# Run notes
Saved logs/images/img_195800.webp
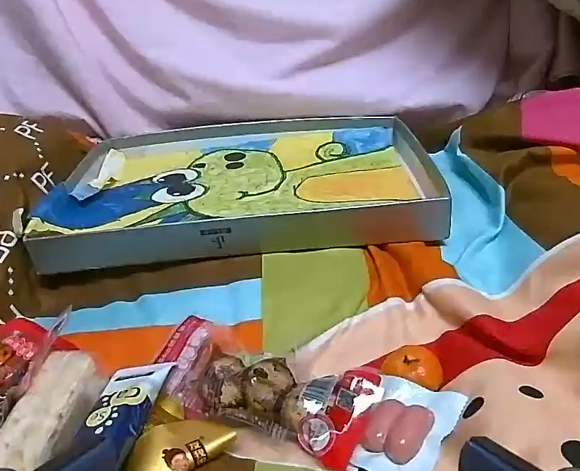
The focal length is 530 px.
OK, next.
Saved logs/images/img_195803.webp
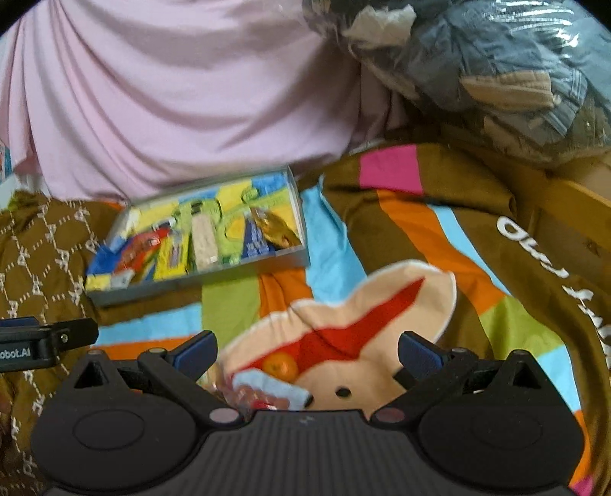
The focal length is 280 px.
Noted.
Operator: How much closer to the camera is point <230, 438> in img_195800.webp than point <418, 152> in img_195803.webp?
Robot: 9.8 centimeters
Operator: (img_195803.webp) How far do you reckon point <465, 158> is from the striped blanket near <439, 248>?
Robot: Approximately 17.2 centimeters
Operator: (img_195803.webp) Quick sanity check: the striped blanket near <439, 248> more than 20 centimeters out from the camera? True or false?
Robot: True
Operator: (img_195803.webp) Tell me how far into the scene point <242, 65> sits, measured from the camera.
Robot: Approximately 45.3 centimeters
